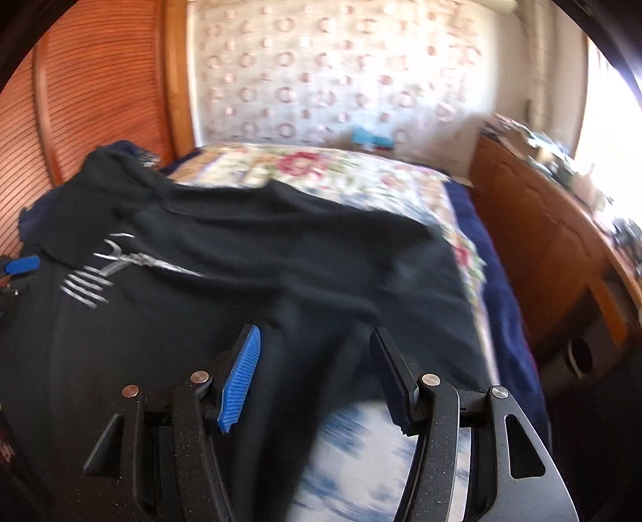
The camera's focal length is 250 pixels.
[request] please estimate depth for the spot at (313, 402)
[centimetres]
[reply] 12.7 cm, roughly.
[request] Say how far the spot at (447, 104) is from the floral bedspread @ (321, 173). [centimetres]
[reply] The distance is about 128.3 cm.
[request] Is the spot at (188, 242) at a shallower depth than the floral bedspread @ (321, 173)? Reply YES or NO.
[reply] YES
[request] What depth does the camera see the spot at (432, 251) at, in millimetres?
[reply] Roughly 213 mm from the viewpoint.
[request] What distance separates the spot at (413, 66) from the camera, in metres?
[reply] 1.221 m.
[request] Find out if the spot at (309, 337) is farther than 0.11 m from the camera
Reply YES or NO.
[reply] YES
